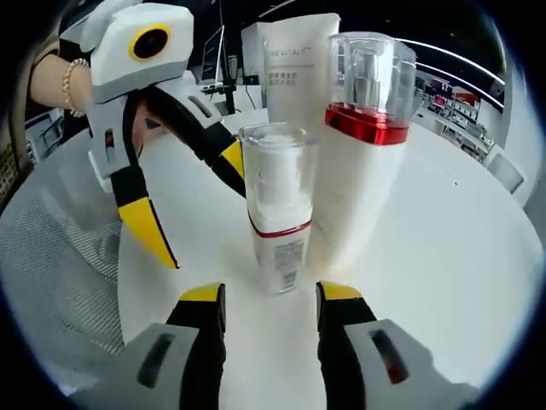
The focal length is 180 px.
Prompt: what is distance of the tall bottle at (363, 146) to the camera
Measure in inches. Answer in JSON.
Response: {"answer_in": 2.6}

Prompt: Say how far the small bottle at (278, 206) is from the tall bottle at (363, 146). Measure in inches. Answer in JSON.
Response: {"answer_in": 1.7}

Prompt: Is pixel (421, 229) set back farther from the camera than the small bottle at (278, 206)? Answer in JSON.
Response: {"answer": true}

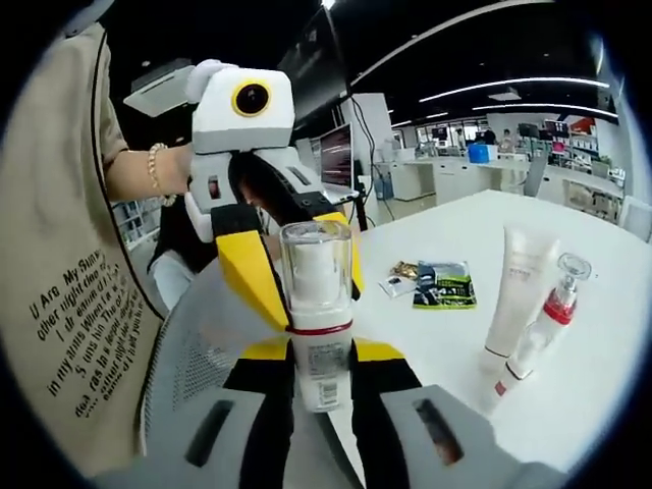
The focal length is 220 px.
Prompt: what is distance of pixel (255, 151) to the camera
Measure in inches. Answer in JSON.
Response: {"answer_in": 5.8}

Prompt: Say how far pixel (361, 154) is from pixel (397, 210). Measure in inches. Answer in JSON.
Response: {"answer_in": 64.5}

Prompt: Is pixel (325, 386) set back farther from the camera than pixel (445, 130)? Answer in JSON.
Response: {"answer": false}

